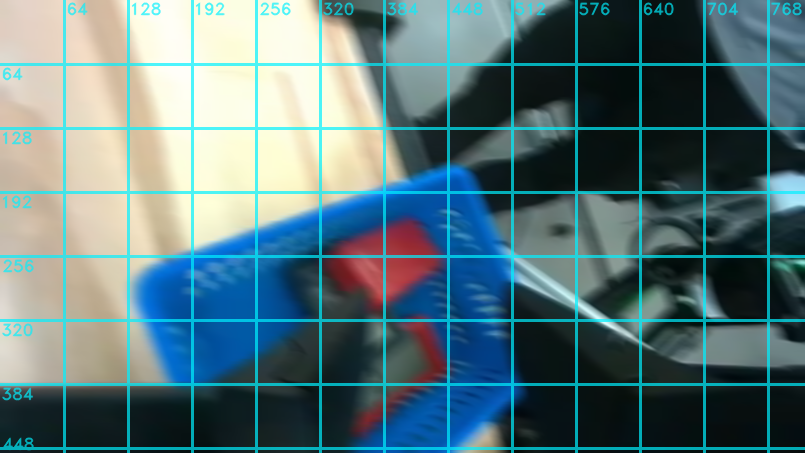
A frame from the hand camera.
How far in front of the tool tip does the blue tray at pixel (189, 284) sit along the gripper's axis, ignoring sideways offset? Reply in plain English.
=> 0.037 metres.
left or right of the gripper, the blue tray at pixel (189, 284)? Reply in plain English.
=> Left, no doubt.
